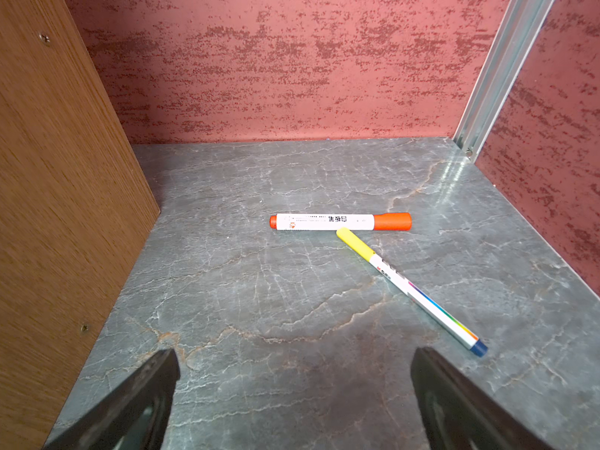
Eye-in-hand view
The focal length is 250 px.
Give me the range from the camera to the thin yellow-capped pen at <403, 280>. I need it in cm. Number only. 21.7
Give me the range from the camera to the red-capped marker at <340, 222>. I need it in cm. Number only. 25.8
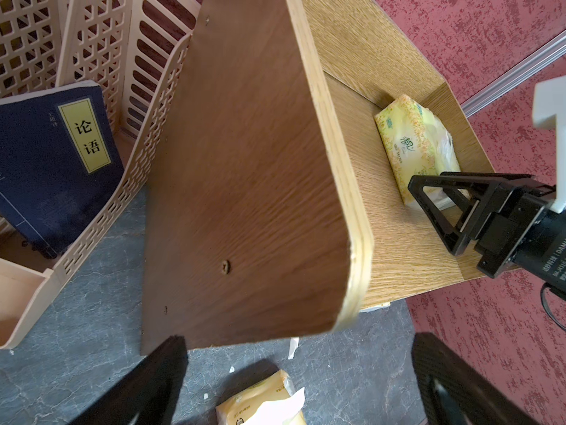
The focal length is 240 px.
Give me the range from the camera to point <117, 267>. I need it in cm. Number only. 37.5
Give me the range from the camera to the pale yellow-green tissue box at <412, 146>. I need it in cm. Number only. 26.7
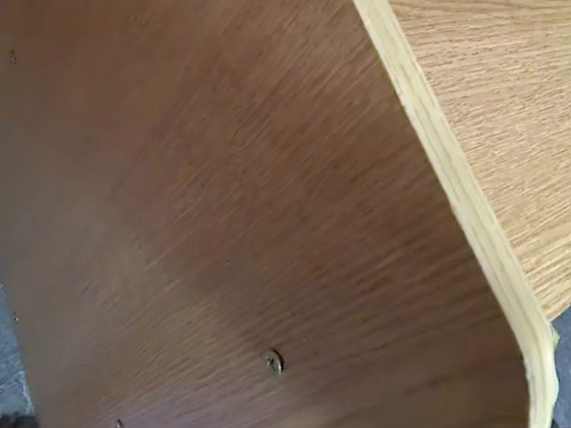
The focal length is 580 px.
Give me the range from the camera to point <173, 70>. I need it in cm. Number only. 18.9
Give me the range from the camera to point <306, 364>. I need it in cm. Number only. 16.6
